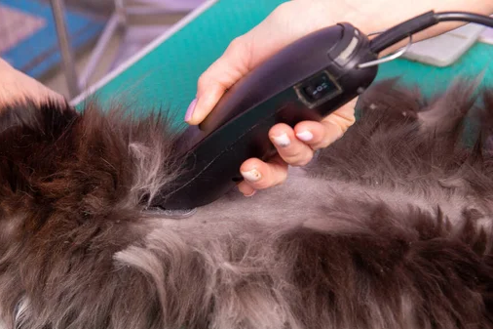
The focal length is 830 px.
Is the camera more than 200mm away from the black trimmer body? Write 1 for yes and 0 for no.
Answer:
1
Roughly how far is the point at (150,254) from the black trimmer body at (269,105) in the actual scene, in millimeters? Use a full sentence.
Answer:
Between the point at (150,254) and the black trimmer body at (269,105), the distance is 122mm.
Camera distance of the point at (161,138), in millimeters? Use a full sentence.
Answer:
The estimated depth of the point at (161,138) from the camera is 576mm.
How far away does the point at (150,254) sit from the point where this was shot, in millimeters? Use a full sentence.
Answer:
The scene depth at the point at (150,254) is 535mm.
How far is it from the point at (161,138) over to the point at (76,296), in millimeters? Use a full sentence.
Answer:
Between the point at (161,138) and the point at (76,296), the distance is 124mm.
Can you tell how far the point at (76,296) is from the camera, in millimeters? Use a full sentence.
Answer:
The distance between the lens and the point at (76,296) is 531mm.
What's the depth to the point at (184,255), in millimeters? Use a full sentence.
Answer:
The estimated depth of the point at (184,255) from the camera is 541mm.
